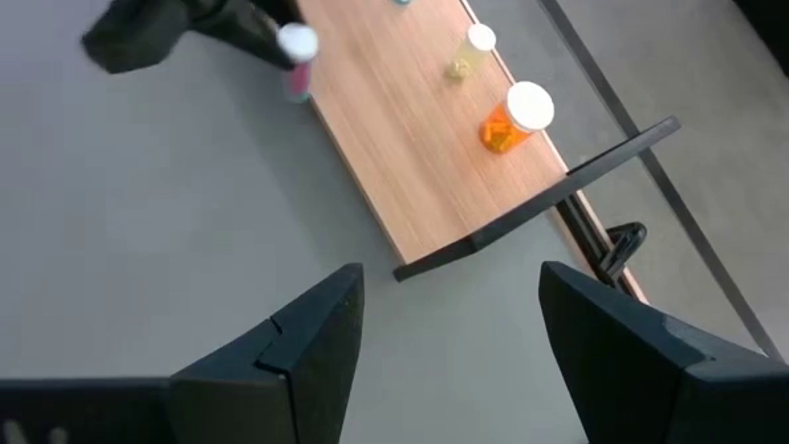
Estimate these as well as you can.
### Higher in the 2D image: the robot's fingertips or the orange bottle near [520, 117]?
In the 2D image, the orange bottle near [520, 117] appears higher than the robot's fingertips.

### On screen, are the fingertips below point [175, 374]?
No.

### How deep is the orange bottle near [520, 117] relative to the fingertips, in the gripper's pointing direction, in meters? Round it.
About 0.27m.

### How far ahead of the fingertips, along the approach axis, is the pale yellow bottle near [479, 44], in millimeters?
About 305mm along the axis.

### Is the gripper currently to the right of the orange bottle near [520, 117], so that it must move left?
no

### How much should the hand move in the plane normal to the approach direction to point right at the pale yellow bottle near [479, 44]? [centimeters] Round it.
Move the gripper 4cm to the right and 6cm up.

